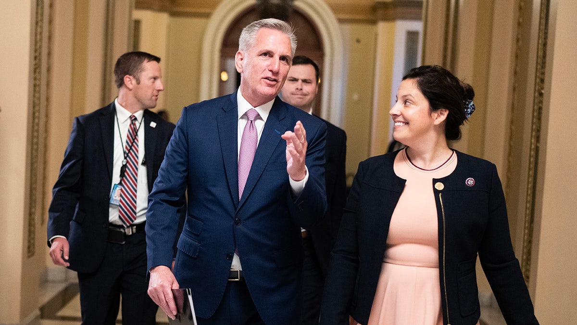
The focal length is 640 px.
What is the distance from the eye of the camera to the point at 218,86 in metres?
14.1

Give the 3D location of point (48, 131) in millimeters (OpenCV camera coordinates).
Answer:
(-2445, -313, 6543)

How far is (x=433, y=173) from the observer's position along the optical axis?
8.05 ft

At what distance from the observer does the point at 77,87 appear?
23.0ft

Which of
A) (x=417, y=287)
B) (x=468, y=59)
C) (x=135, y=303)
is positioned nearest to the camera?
(x=417, y=287)

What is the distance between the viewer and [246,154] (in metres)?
2.57

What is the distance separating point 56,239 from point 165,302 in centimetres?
157

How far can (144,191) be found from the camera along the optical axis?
373cm

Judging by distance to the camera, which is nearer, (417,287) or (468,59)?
(417,287)

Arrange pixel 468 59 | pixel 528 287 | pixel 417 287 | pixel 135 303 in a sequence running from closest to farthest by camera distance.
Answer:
pixel 417 287, pixel 135 303, pixel 528 287, pixel 468 59

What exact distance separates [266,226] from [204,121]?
0.50 metres

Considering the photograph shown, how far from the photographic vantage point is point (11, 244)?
5.02 meters

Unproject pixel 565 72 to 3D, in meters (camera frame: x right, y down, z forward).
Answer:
(1.71, -0.56, 3.98)

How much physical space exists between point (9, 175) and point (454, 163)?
3.76m

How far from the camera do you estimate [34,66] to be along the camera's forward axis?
509 cm

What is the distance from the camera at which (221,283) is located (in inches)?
98.6

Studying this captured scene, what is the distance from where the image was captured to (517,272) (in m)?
2.41

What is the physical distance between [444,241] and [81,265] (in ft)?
7.20

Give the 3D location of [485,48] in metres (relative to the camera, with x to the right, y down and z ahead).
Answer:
(2.03, -1.17, 6.59)

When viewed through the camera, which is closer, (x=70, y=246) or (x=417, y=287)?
(x=417, y=287)

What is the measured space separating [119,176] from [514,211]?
148 inches

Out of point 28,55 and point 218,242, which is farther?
point 28,55

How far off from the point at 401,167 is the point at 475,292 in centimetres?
55
